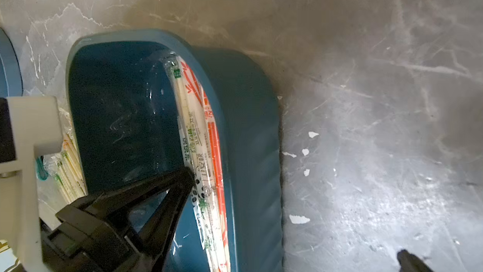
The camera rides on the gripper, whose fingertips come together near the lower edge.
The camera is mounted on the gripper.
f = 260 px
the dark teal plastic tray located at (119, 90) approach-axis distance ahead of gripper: 6.0 inches
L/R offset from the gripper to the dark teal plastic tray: 5.1 inches to the left
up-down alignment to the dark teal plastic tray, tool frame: 0.3 inches up
